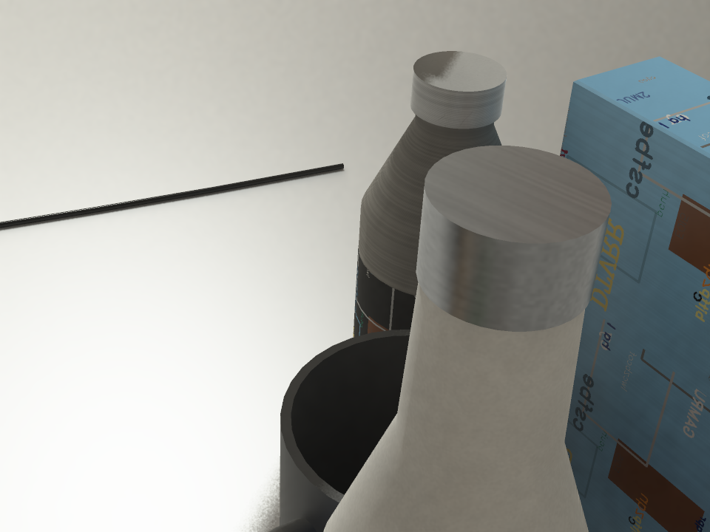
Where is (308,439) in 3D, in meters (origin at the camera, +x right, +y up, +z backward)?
(-0.015, -0.055, -0.333)

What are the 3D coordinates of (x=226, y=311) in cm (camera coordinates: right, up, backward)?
(-6.2, -2.2, -51.3)

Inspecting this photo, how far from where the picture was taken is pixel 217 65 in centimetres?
73.7

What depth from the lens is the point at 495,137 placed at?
348 millimetres

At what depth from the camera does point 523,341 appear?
0.559 feet

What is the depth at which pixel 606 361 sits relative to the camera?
0.344 metres

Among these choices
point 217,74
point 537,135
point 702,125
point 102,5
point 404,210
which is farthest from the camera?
point 102,5

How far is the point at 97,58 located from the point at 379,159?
0.231 m

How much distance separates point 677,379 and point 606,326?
0.099ft

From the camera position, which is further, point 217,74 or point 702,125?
point 217,74

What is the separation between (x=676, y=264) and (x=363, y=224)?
109 mm

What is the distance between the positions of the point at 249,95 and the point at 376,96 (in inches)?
3.34

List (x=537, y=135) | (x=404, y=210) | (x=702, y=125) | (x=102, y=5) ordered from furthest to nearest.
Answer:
(x=102, y=5) > (x=537, y=135) > (x=404, y=210) > (x=702, y=125)

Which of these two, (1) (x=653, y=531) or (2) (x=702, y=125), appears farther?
(1) (x=653, y=531)

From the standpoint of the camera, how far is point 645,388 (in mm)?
332

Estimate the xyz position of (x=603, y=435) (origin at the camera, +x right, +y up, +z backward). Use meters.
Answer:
(0.084, -0.057, -0.356)

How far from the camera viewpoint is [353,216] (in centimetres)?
58.7

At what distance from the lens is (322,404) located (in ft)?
1.088

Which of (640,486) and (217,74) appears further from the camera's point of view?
(217,74)

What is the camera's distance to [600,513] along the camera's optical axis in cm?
37.1

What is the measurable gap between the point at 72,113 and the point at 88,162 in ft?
0.209

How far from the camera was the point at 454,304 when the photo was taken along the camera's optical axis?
0.555 feet

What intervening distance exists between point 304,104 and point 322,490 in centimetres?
44.8
